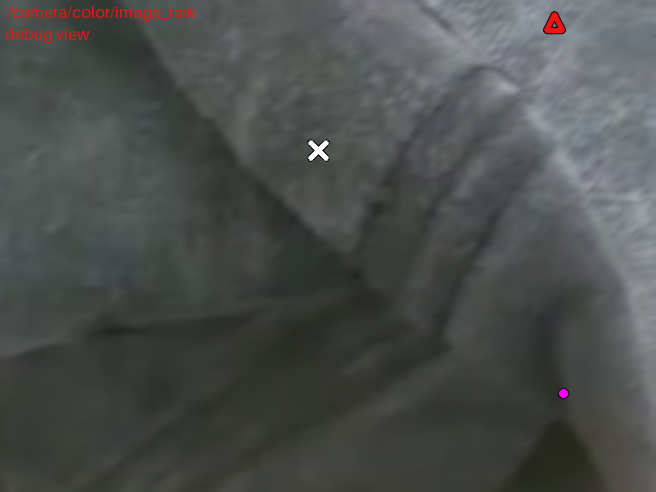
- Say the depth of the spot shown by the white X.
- approximately 9.8 cm
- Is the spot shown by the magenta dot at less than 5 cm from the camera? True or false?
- false
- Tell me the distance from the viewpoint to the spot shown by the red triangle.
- approximately 10.1 cm
